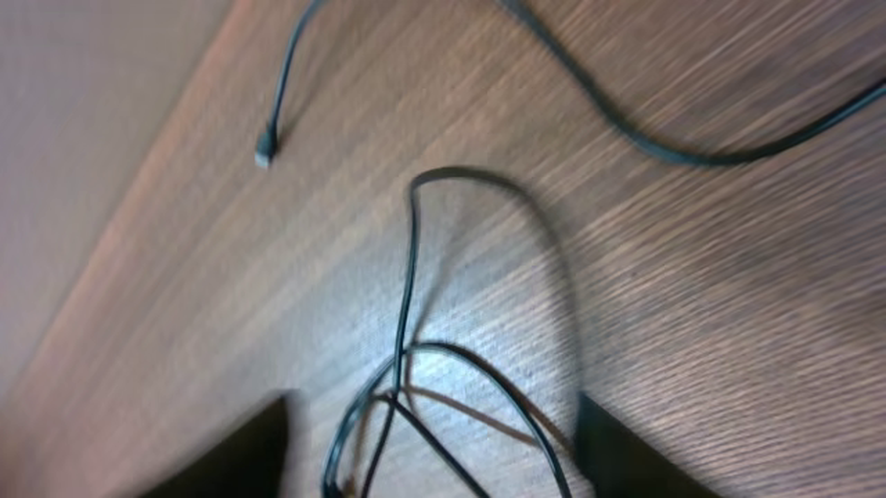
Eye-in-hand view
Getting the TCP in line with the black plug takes 9.9 cm left and 1.7 cm up.
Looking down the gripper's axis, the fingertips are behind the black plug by 18.2 cm.
